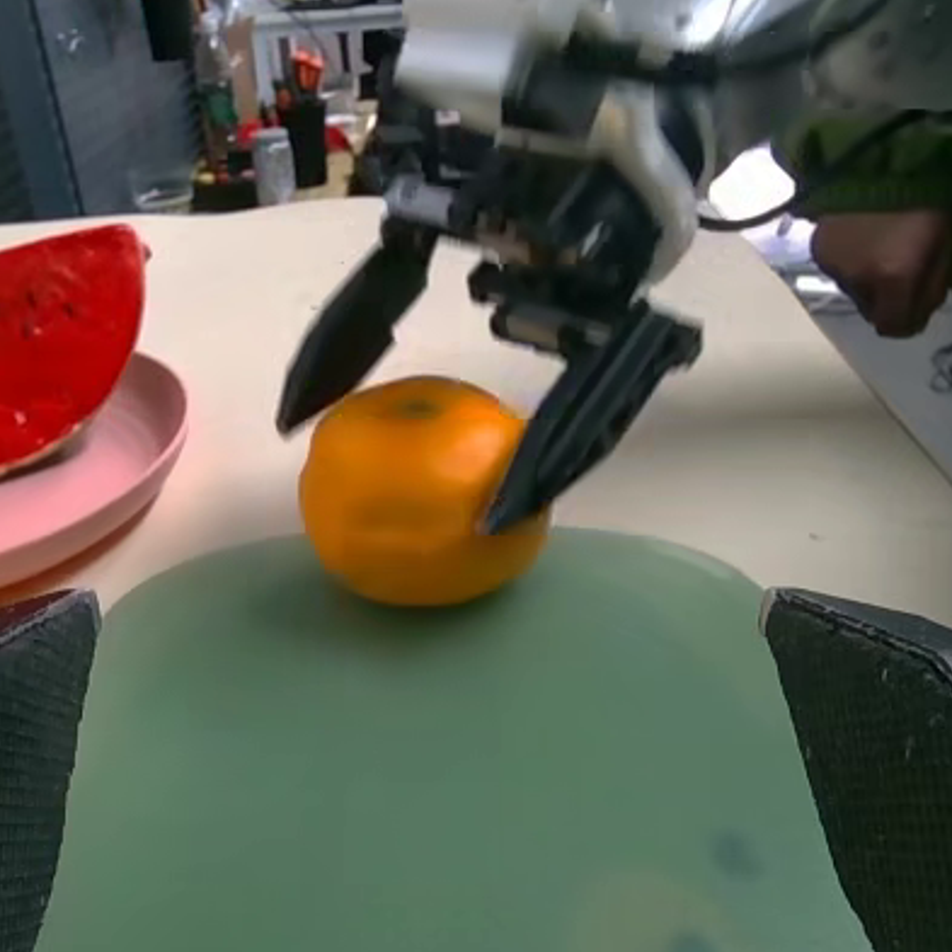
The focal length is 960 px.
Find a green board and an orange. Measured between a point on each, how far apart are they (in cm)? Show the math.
Green board: pixel (480, 861), depth ≈ 22.3 cm
Orange: pixel (410, 456), depth ≈ 25.4 cm
Difference in the image plane ≈ 9.8 cm
Depth difference = 25.4 - 22.3 = 3.1 cm
Straight-line distance = √(difference in the image plane² + depth difference²) = √(9.8² + 3.1²) = 10.3 cm
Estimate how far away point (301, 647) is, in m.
0.291
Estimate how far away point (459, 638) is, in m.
0.286
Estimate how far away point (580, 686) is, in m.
0.265
